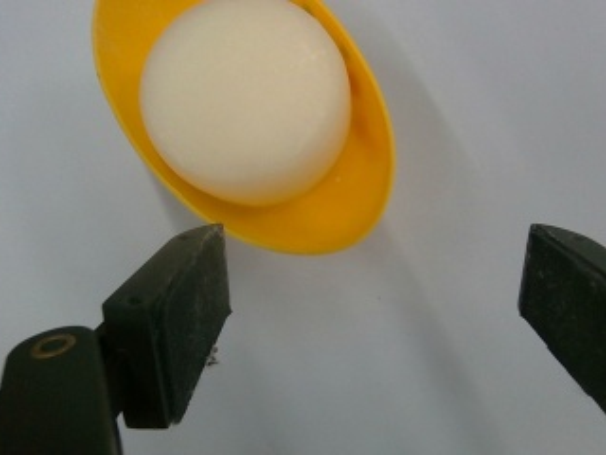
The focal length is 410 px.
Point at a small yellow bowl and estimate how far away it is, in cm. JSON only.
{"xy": [320, 222], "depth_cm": 13.5}
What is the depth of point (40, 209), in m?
0.19
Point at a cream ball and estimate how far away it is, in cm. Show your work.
Position in the image: (247, 91)
Opposite edges: (141, 102), (349, 102)
Size in the image = 349 − 141 = 208 px
True size ≈ 6.5 cm
Distance from the camera = focal length × true size ÷ size in the image = 410 × 6.5 ÷ 208 = 12.8 cm
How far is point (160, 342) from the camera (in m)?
0.07
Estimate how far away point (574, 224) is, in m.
0.17
